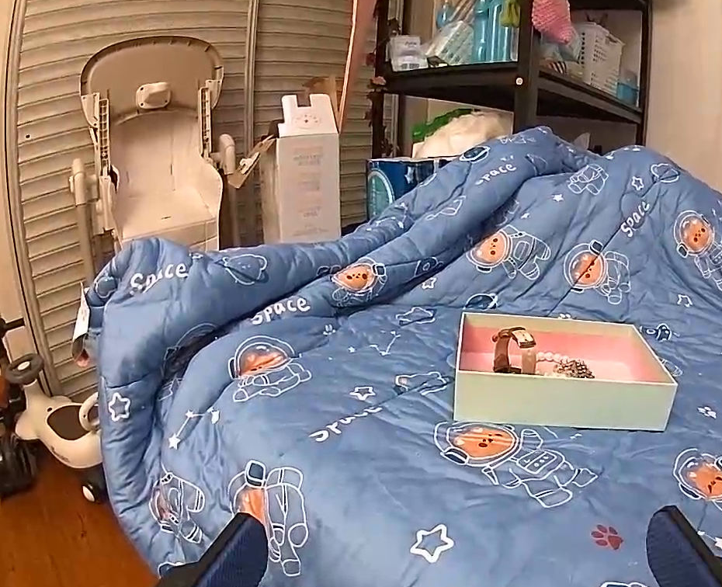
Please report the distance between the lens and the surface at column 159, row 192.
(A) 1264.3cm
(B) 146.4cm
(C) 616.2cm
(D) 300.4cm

(B)

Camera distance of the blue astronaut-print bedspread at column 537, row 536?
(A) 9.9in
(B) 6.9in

(A)

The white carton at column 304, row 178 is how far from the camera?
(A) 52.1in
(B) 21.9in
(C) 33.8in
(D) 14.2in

(C)

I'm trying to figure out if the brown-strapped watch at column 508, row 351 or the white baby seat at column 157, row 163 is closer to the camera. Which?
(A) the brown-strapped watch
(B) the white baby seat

(A)

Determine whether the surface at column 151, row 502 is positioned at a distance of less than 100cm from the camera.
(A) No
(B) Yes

(B)

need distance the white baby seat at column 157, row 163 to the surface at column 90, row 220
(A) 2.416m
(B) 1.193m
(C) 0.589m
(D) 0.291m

(D)

